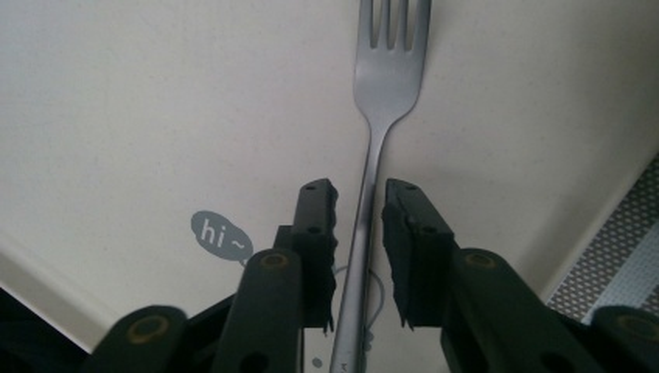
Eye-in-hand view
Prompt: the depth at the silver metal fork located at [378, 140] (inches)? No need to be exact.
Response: Approximately 5 in.

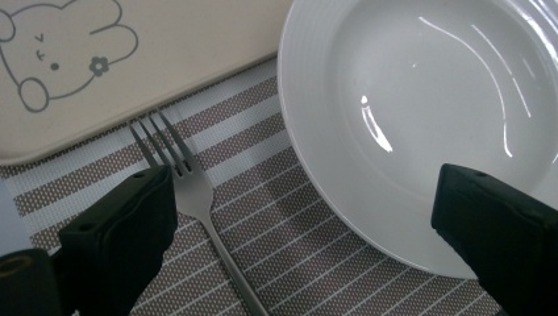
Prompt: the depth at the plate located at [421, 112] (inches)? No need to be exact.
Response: Approximately 7 in.

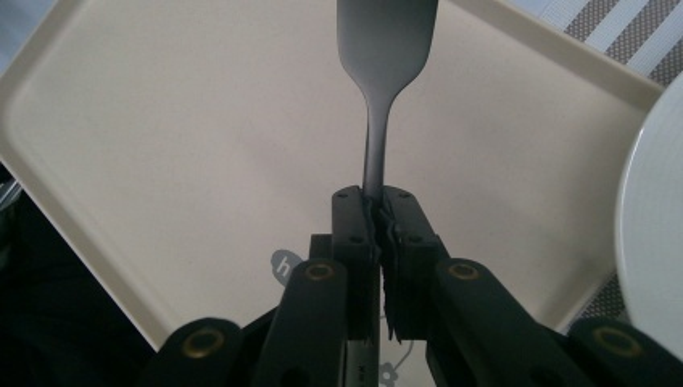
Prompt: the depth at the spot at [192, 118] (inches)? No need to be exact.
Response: Approximately 9 in.

